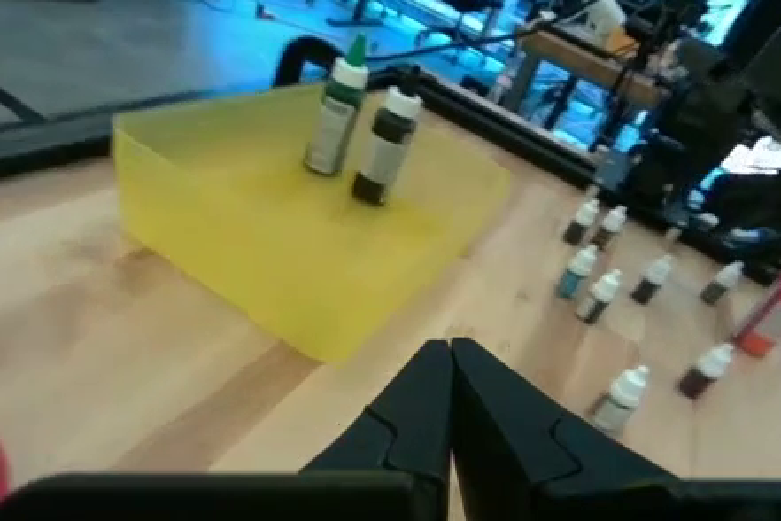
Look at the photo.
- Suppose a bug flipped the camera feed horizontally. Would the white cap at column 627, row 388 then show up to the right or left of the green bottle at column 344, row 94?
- left
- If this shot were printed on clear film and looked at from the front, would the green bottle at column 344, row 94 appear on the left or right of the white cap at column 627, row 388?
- left
